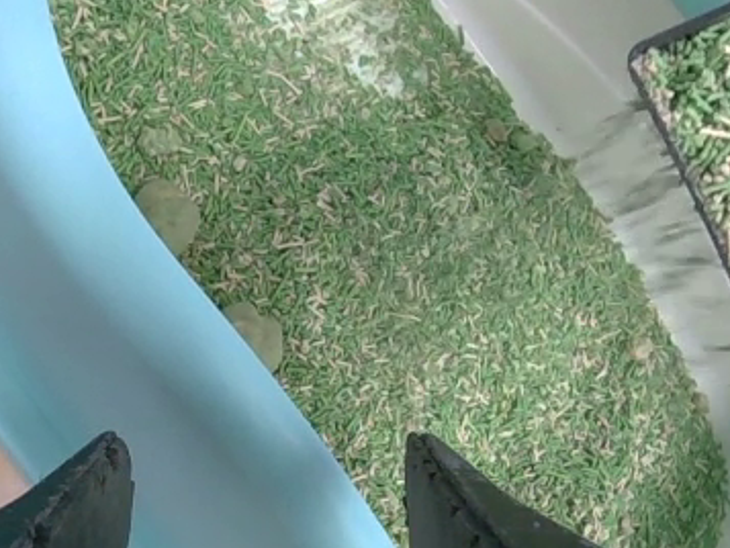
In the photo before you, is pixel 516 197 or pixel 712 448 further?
pixel 712 448

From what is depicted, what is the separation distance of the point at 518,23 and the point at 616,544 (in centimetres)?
25.5

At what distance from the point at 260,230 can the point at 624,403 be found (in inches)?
8.10

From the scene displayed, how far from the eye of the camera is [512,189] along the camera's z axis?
1.311ft

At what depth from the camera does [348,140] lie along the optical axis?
0.364m

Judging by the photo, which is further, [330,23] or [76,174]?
[330,23]

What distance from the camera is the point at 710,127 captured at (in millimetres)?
207

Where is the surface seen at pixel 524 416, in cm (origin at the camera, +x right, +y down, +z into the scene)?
(7.3, 6.6, 37.6)

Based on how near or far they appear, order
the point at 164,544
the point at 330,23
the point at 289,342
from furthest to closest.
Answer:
the point at 330,23 → the point at 289,342 → the point at 164,544

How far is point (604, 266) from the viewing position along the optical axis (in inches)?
16.77

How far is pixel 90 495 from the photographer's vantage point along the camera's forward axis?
109mm

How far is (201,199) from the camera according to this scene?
320 mm

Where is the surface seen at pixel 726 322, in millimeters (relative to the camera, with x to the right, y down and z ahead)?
(183, 26, 430)

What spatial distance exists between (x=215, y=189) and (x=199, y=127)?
2.8 cm

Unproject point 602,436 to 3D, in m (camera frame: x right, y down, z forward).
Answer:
(0.113, 0.079, 0.395)

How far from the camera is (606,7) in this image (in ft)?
1.270

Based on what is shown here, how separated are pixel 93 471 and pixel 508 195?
0.308 metres

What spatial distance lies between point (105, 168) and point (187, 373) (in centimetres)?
4.3

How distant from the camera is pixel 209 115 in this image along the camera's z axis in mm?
337

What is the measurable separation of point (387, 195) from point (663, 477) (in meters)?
0.202

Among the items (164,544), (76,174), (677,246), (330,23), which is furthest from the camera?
(677,246)

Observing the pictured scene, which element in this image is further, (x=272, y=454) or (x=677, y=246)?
(x=677, y=246)

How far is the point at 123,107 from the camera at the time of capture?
0.317 m
